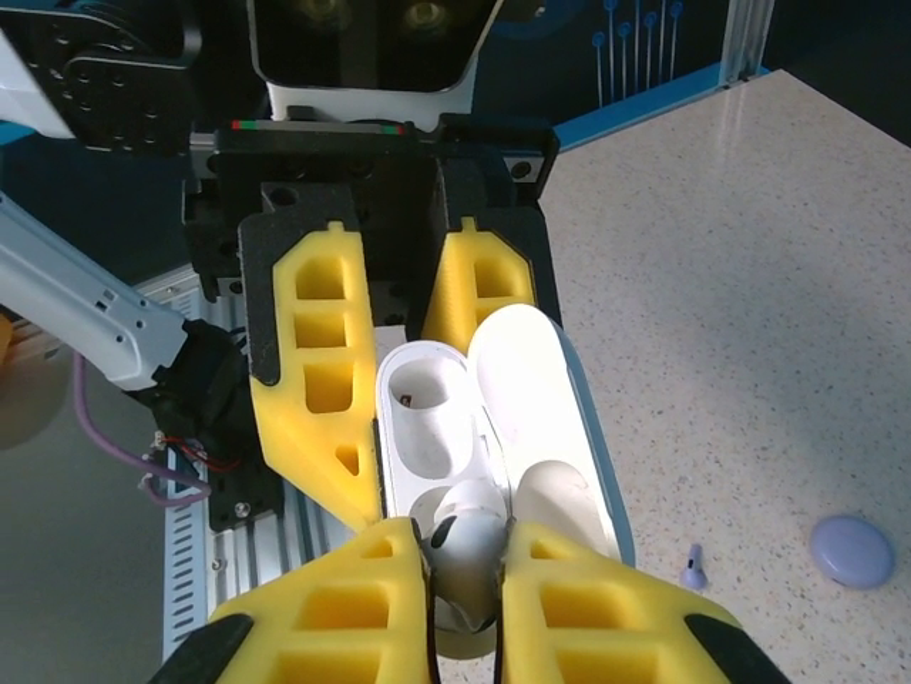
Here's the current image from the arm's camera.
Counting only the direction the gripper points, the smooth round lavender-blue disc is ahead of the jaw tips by 8 inches.
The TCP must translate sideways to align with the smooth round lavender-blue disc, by 11 inches right.
